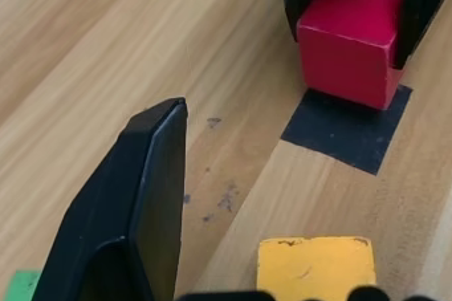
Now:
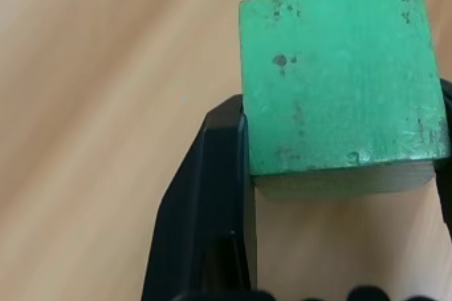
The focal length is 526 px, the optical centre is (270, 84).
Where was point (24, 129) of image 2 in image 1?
out of view
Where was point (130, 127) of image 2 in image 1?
out of view
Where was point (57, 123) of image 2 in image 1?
out of view
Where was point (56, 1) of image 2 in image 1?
out of view
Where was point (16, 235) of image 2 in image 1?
out of view
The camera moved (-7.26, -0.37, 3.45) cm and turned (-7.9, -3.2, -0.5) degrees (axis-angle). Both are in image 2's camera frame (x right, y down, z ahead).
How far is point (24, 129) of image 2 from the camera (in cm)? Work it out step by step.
Match in image 1: out of view, so can't triangulate
Depth by eye ≈ 23.0 cm
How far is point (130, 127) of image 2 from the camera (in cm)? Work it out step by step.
Match in image 1: out of view, so can't triangulate
Depth by eye ≈ 22.7 cm
